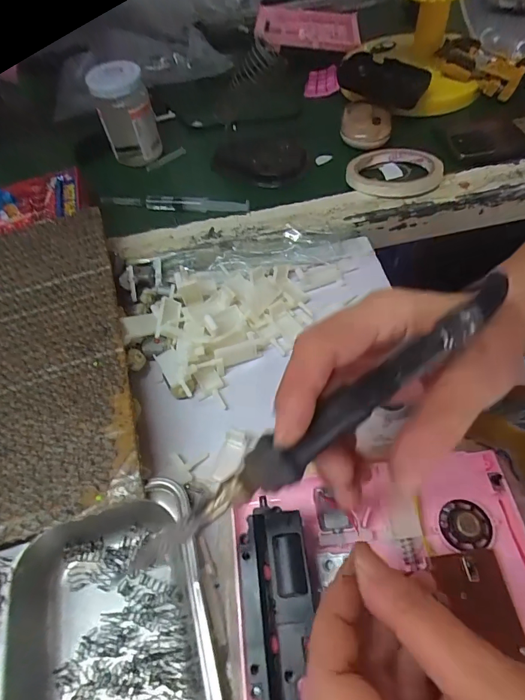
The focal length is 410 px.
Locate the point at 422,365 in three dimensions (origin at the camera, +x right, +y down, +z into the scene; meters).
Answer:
(0.066, 0.006, 0.168)

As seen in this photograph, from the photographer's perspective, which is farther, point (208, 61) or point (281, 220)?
point (208, 61)

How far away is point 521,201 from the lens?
1.426 feet

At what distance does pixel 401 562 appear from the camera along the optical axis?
22.6 cm

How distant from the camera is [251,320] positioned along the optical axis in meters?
0.36

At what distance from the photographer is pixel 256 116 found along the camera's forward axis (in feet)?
1.77

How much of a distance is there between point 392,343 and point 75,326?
245 mm

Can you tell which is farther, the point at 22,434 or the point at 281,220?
the point at 281,220

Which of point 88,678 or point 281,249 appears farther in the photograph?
point 281,249

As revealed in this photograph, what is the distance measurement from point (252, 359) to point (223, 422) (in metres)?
0.06

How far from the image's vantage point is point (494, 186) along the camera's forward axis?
0.42 metres

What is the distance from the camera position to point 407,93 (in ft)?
1.75

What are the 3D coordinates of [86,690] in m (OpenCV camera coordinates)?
(-0.099, 0.191, 0.228)

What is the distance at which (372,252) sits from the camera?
1.331ft

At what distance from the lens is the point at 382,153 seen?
473 millimetres

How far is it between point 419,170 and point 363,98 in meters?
0.15

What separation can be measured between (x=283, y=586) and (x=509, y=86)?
61.1 centimetres

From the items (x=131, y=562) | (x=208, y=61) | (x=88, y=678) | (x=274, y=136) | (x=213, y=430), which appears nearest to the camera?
(x=88, y=678)

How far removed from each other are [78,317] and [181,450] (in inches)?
5.18

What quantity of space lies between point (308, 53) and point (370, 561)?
70.5 centimetres

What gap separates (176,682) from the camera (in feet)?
0.76

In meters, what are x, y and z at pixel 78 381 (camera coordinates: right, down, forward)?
(-0.130, 0.022, 0.288)

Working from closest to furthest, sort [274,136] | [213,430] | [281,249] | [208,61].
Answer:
[213,430] < [281,249] < [274,136] < [208,61]
